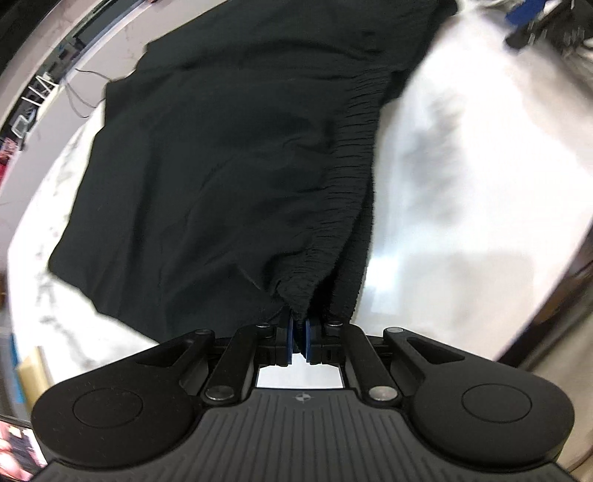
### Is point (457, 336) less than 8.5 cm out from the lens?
Nope

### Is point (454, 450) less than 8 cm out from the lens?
Yep

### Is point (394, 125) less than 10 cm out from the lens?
Nope

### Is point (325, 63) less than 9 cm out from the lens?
Nope

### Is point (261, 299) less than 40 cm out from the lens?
Yep

